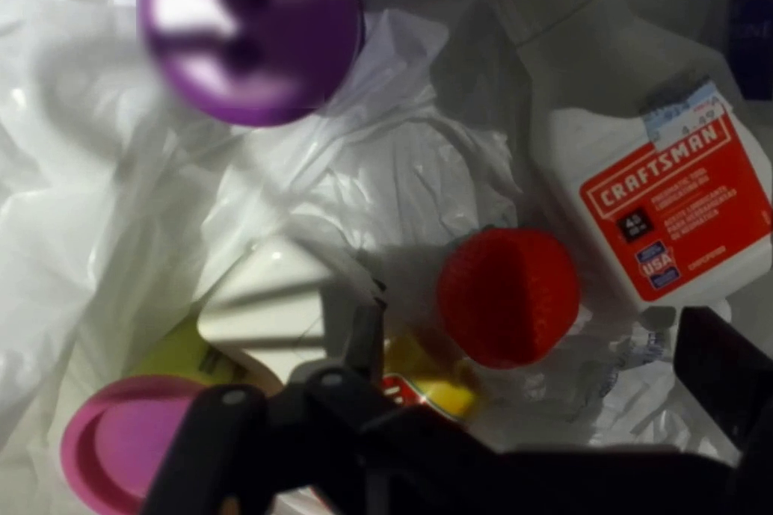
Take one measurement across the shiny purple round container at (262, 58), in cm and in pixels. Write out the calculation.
Physical size ≈ 4.4 cm
Edge pixels: (149, 51), (360, 51)
Size in pixels = 360 - 149 = 211 px
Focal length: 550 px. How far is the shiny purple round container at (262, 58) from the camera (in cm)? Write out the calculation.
Distance = focal length × physical size / size in pixels = 550 × 4.4 / 211 = 11.5 cm
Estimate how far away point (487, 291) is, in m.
0.161
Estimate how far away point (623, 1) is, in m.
0.145
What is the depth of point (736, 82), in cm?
15.6
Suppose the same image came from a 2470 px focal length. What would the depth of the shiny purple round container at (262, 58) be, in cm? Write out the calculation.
Distance = focal length × physical size / size in pixels = 2470 × 4.4 / 211 = 51.5 cm
